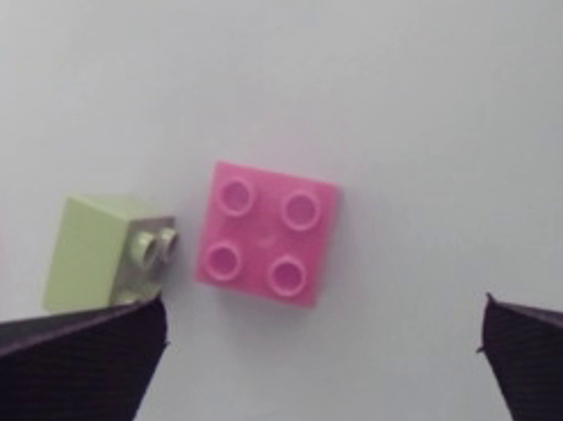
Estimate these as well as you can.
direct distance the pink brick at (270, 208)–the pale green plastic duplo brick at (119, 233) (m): 0.037
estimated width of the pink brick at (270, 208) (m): 0.030
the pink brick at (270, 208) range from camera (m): 0.125
